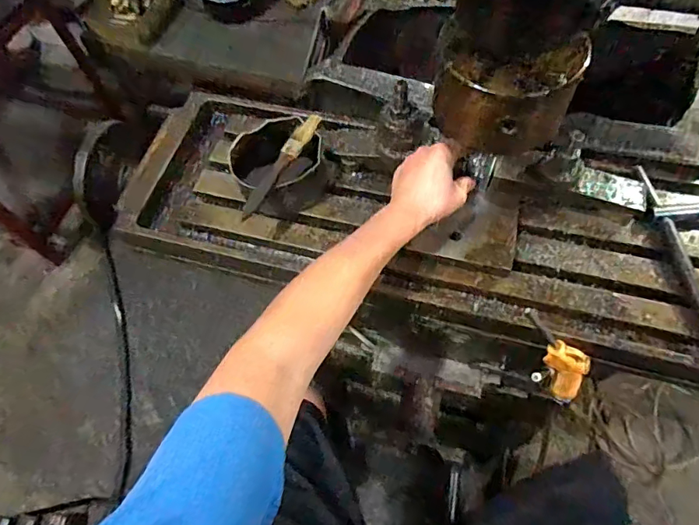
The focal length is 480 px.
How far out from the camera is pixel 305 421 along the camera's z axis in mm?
657

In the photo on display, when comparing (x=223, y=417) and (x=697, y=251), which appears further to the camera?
(x=697, y=251)

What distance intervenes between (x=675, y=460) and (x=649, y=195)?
1029 mm

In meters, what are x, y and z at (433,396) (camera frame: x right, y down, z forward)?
(0.113, 0.181, 0.652)

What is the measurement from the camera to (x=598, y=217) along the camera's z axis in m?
0.560

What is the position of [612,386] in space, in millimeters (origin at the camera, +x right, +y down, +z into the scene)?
(685, 324, 1262)

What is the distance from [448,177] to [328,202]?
166 millimetres

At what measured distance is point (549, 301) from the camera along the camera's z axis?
51.4 cm

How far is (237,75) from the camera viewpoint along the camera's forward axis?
157.6 centimetres

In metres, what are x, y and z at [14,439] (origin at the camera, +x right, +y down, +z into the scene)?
(-0.964, 0.509, 1.392)

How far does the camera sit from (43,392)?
4.779ft

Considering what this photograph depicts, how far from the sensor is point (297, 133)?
1.829 feet

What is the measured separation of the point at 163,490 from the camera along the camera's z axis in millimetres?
254

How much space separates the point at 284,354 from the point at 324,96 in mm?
444

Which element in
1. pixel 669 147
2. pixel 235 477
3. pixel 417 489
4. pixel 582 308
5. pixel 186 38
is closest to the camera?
pixel 235 477

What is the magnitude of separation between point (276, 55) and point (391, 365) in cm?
119.9

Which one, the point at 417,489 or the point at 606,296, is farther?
the point at 417,489

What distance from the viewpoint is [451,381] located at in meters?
0.659

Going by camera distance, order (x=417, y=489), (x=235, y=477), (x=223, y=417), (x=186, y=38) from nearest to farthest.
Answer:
(x=235, y=477) < (x=223, y=417) < (x=417, y=489) < (x=186, y=38)

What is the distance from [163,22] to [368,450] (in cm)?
145.9

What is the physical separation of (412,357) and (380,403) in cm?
7.9

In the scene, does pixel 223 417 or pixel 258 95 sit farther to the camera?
pixel 258 95

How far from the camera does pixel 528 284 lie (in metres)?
0.524
